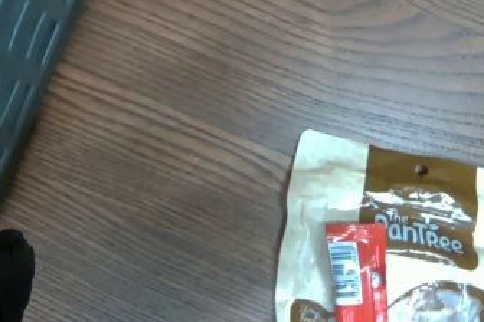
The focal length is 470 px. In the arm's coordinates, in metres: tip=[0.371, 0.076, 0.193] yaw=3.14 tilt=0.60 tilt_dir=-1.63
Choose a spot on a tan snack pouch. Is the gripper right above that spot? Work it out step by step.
Tan snack pouch: at (454, 210)
Going straight down, the gripper lands at: (257, 192)
Error right in the picture ≈ 0.118 m
Error up in the picture ≈ -0.009 m
Picture right, in the arm's axes = (cos(yaw), sin(yaw)) = (cos(3.14), sin(3.14)) = (-1.000, 0.002)
Picture up, in the arm's axes = (-sin(yaw), cos(yaw)) = (-0.002, -1.000)
Move = error right × picture right + error up × picture up = 0.118 × (-1.000, 0.002) + (-0.009) × (-0.002, -1.000) = (-0.118, 0.009) m
New position = tip + move = (0.371, 0.076) + (-0.118, 0.009) = (0.253, 0.085) m
Distance to move = √((-0.118)² + 0.009²) = 0.118 m
Lined up (within 0.02 m)? 0.118 ≥ 0.02, so no
